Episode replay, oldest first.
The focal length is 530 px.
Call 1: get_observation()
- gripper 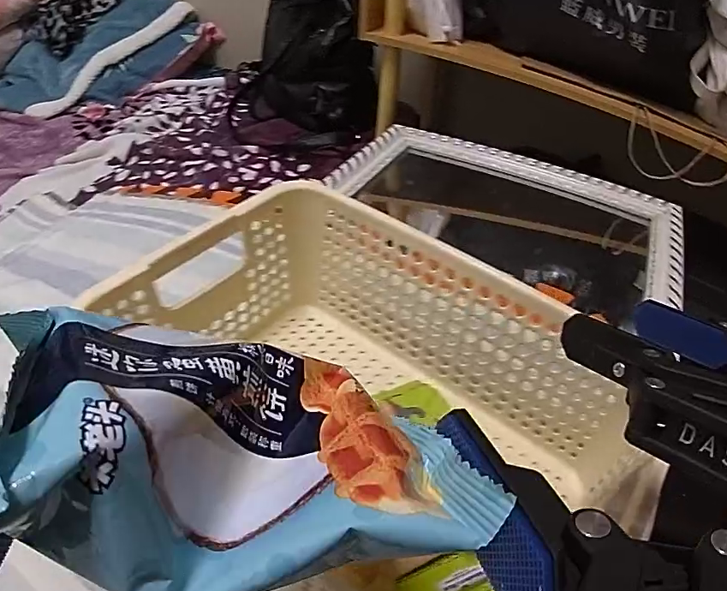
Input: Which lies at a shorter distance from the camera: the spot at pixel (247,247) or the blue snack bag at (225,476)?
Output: The blue snack bag at (225,476).
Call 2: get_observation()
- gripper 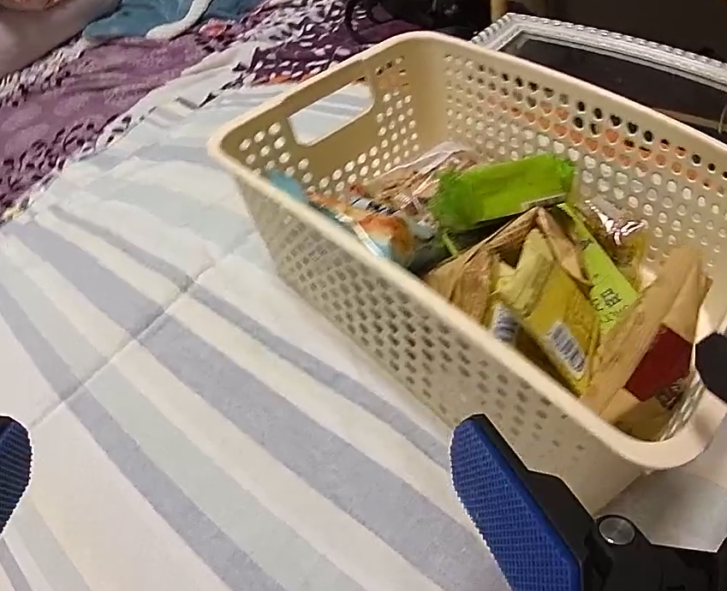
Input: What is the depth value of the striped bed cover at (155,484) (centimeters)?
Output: 25.3 centimeters.
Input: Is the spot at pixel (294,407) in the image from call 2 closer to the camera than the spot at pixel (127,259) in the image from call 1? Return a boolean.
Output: True
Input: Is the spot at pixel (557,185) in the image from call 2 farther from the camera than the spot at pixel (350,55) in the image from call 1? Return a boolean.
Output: False
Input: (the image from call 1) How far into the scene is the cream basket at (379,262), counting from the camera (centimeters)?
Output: 34.2 centimeters.
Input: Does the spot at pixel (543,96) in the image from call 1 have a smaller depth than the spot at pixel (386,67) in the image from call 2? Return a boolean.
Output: False
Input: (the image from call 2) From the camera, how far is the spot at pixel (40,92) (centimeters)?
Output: 91.0 centimeters.
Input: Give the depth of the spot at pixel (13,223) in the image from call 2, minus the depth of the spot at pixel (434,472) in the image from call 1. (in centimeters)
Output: 49.7 centimeters.
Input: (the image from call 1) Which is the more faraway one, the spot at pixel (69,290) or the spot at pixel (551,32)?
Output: The spot at pixel (551,32).
